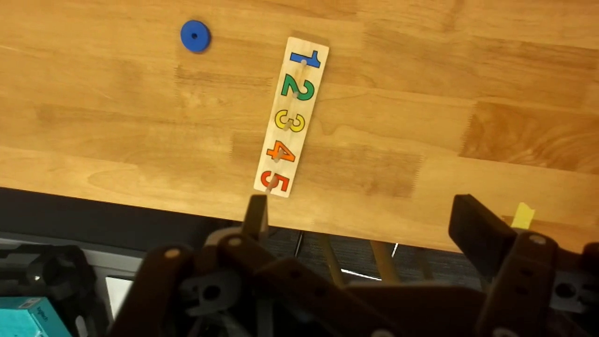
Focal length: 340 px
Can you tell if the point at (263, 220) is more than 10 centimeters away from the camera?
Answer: yes
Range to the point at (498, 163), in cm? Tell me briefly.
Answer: The point at (498, 163) is at a depth of 46.5 centimeters.
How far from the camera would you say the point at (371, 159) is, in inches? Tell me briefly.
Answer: The point at (371, 159) has a depth from the camera of 19.1 inches.
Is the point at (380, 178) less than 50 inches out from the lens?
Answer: yes
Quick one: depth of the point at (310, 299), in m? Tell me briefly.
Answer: Looking through the camera, the point at (310, 299) is about 0.081 meters away.
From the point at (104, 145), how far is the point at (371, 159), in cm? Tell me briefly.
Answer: The distance from the point at (104, 145) to the point at (371, 159) is 40.1 centimeters.
